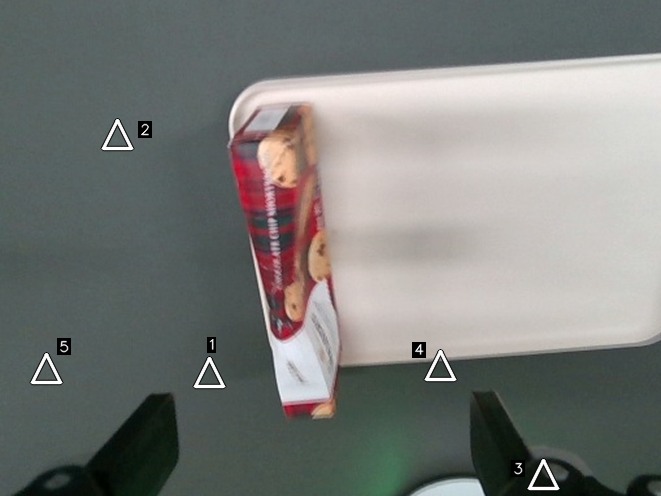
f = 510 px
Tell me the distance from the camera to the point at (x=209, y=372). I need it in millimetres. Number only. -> 436
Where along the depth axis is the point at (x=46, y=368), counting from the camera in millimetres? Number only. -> 443
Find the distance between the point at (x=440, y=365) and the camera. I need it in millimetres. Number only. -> 431
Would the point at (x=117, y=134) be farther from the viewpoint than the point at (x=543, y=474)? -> Yep.
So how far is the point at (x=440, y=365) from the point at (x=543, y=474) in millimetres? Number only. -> 339
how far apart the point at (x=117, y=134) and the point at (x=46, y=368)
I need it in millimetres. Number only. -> 227
